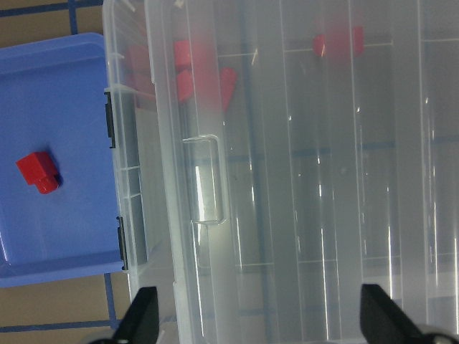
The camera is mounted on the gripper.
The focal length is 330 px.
Input: Next: overall length of the red block at 37,168. [millimetres] Answer in JSON.
Output: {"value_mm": 58}
